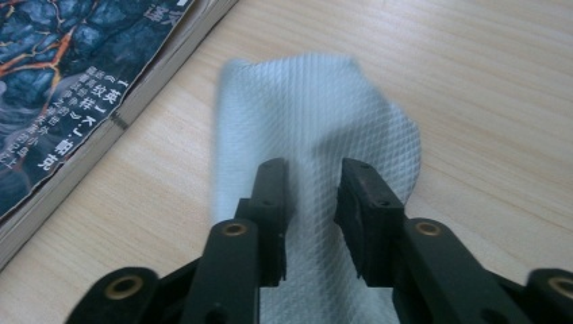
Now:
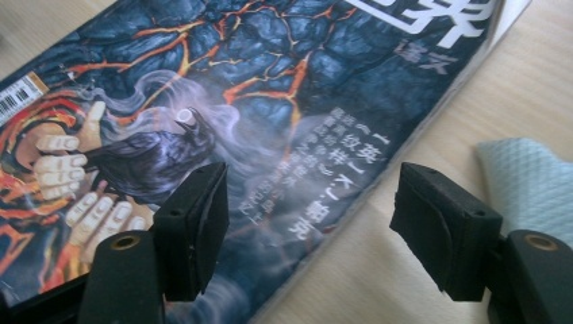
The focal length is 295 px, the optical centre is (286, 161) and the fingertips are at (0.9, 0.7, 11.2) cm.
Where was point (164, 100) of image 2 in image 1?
out of view
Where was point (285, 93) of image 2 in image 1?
[49, 63]
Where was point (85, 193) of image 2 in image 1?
out of view
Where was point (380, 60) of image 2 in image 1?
[131, 23]
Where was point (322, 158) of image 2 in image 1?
[73, 107]
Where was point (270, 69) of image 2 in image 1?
[38, 45]
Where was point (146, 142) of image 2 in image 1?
out of view
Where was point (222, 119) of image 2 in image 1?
out of view
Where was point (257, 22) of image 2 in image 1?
[29, 8]
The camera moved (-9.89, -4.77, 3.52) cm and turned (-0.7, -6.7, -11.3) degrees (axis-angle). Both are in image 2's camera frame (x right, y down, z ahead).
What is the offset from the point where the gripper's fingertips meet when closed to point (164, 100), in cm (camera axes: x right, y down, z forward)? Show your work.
Same point in image 1: out of view, so can't triangulate
Depth ≈ 14.4 cm
Right of the camera = (x - centre x) * depth / focal length = (164 - 286) * 14.4 / 295 = -6.0 cm
Down from the camera = (y - centre y) * depth / focal length = (100 - 161) * 14.4 / 295 = -3.0 cm
Offset = (right, down, depth) - fingertips = (-6.0, -3.0, 14.4) - (0.9, 0.7, 11.2) = (-6.9, -3.7, 3.2) cm
Between the fingers? no
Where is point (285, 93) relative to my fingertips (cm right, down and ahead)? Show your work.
Same point in image 1: (49, 63)
Lens distortion: small
Without the rotation = (49, 63) rotated by (0.7, 6.7, 11.3) degrees = (122, 28)
Disparity in x = 122 - 285 = -163 px
Pixels from centre = 122 - 286 = -164 px
Depth = (focal length * move right - pixels from centre * move ahead) / disparity = (295 * (-9.89) - (-164) * 3.52) / (-163) = (-2917.55 - (-577.28)) / (-163) = -2340.27 / (-163) = 14.4 cm
Right of the camera = (x - centre x) * depth / focal length = (285 - 286) * 14.4 / 295 = 0.0 cm
Down from the camera = (y - centre y) * depth / focal length = (93 - 161) * 14.4 / 295 = -3.3 cm
Offset = (right, down, depth) - fingertips = (0.0, -3.3, 14.4) - (0.9, 0.7, 11.2) = (-0.9, -4.0, 3.2) cm
Between the fingers? no
